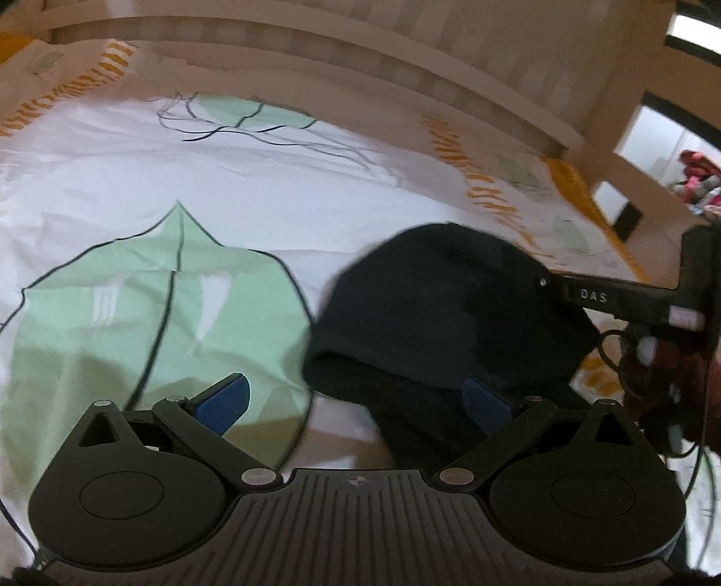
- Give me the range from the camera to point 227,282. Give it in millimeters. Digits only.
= 213
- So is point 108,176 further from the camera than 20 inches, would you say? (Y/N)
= N
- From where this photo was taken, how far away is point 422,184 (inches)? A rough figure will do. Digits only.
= 17
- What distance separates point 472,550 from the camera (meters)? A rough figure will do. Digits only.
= 0.04
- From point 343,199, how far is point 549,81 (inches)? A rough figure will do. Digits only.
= 36
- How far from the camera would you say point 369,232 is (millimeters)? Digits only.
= 306
